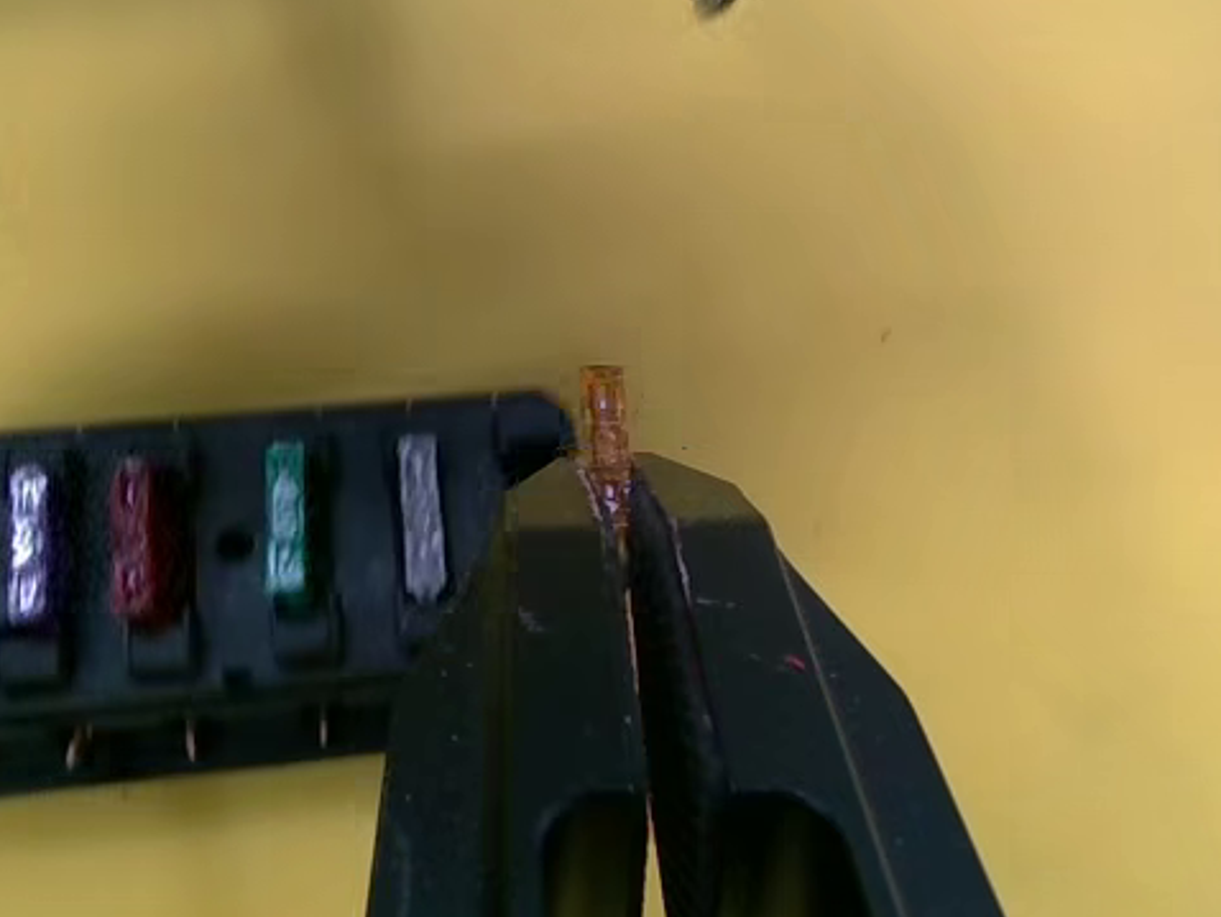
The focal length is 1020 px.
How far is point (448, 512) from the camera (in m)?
0.13
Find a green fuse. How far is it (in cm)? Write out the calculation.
Location: (282, 466)
Opposite edges: (287, 443), (287, 604)
Apparent size = 604 - 443 = 161 px
True size ≈ 2.0 cm
Distance = focal length * true size / apparent size = 1020 * 2.0 / 161 = 12.7 cm
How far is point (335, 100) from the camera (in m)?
0.18
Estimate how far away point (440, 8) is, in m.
0.19
